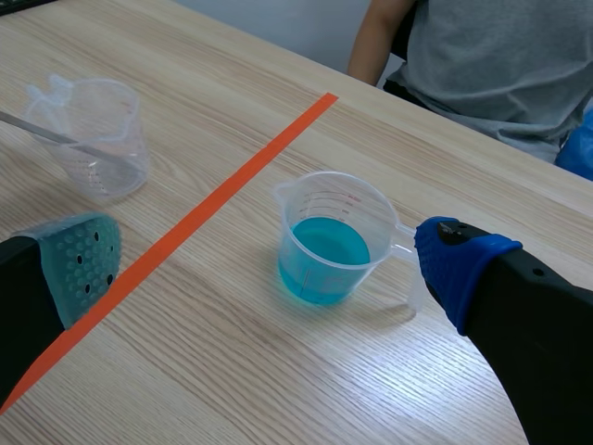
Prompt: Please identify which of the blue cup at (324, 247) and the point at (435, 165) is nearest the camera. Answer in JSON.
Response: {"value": "blue cup at (324, 247)"}

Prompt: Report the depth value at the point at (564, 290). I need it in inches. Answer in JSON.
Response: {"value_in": 2.5}

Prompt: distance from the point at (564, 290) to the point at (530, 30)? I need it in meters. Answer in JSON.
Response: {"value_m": 0.764}

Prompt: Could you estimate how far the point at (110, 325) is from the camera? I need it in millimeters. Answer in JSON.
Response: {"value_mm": 291}

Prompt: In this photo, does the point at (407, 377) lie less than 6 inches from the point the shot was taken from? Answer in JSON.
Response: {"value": false}

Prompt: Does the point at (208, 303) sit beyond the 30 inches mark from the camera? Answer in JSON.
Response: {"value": false}

